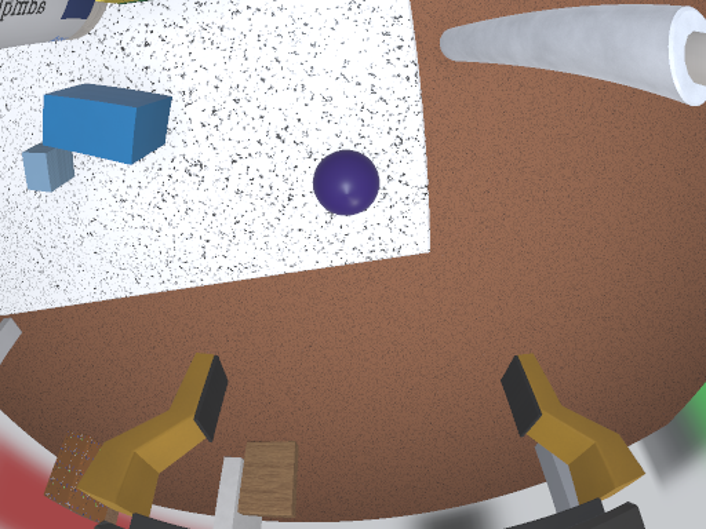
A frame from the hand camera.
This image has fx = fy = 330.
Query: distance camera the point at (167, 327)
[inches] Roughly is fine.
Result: 46
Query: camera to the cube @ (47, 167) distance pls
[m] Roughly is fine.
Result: 0.15
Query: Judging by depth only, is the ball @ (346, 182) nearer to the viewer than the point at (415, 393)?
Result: Yep.
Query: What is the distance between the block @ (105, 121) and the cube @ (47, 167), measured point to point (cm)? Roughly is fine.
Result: 8
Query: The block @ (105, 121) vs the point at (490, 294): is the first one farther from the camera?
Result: Nope.
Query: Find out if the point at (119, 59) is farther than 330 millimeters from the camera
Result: Nope.
